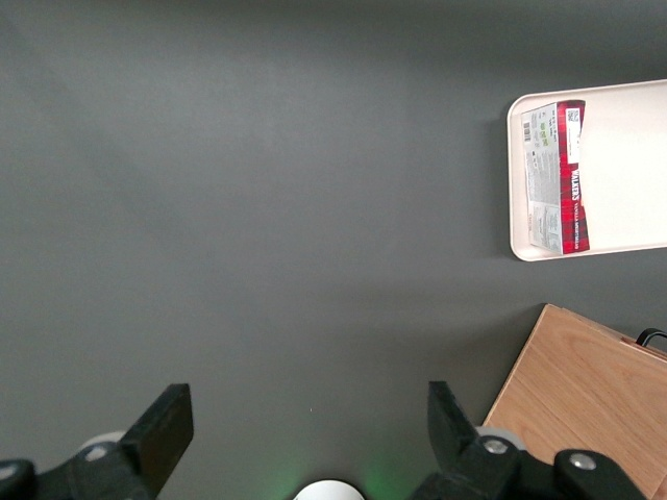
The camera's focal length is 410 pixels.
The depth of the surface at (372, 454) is 738mm.
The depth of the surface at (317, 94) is 629mm.
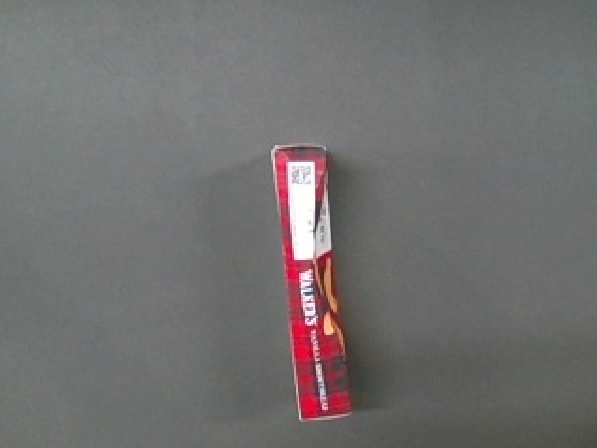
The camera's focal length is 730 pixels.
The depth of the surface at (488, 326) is 652mm.
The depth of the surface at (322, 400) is 554mm.
